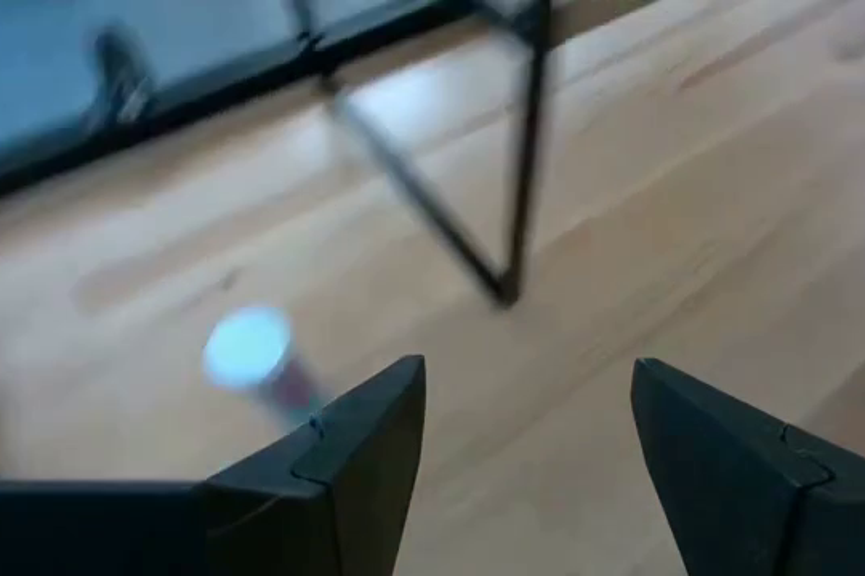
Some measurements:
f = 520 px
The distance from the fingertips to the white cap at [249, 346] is 10.5 centimetres.
